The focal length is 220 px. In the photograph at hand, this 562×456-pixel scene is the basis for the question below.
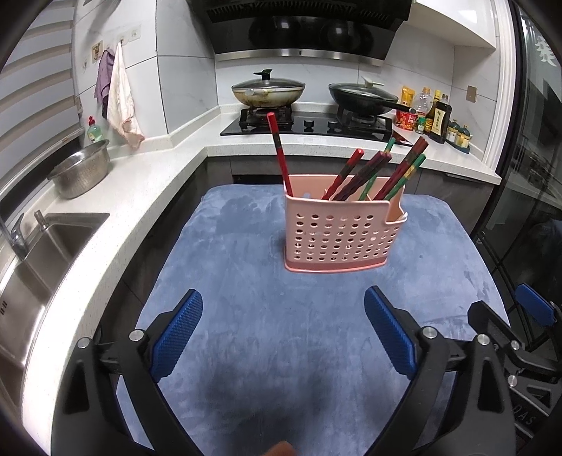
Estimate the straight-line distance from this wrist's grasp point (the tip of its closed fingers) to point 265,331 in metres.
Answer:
0.184

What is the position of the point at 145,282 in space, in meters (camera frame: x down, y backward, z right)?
(0.123, -0.400, -0.303)

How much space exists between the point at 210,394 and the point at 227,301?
0.147 meters

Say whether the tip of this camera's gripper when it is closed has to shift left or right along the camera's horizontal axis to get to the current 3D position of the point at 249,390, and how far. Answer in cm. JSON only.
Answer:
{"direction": "left", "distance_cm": 4.0}

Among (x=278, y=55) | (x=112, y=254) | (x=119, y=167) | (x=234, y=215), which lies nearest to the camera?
(x=112, y=254)

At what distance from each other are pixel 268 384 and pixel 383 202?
0.901ft

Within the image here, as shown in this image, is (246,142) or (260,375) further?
(246,142)

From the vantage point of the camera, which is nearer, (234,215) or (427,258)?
(427,258)

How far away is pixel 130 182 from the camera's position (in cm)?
49.4

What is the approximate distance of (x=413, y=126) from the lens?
3.009 ft

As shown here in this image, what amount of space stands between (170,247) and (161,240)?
5.2 cm

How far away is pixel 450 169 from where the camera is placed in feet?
2.097

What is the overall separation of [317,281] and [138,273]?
361 millimetres

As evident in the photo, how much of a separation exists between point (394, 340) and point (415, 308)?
28.4 cm

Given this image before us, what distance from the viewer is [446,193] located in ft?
2.379

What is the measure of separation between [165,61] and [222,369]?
0.871 m

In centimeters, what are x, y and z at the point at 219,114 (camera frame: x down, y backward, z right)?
(-64.3, -107.7, -35.4)

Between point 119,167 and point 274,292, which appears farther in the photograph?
point 119,167

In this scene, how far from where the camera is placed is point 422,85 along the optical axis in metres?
0.879

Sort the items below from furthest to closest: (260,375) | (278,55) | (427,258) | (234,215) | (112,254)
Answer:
1. (278,55)
2. (234,215)
3. (427,258)
4. (112,254)
5. (260,375)

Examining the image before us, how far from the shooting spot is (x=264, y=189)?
0.542 metres

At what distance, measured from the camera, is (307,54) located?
0.827 meters

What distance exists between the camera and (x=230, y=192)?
0.532m

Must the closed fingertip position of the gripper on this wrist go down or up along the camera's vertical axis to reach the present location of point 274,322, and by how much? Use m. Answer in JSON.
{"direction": "down", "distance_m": 0.100}

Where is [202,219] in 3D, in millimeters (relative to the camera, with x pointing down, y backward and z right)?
(-18, -453, -174)

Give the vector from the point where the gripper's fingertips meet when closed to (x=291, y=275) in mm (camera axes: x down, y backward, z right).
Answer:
(44, -218, 16)

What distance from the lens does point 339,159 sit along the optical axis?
0.682 meters
